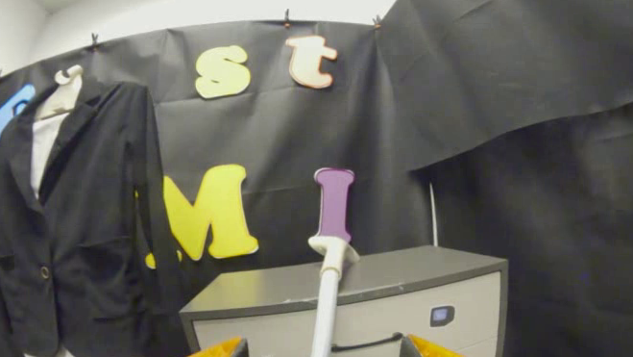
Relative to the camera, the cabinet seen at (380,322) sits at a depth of 39 cm.
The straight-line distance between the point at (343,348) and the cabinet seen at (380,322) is 7 cm.
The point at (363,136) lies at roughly 108 cm from the camera.
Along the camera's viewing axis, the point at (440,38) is 80 cm out.
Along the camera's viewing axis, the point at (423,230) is 97 cm out.
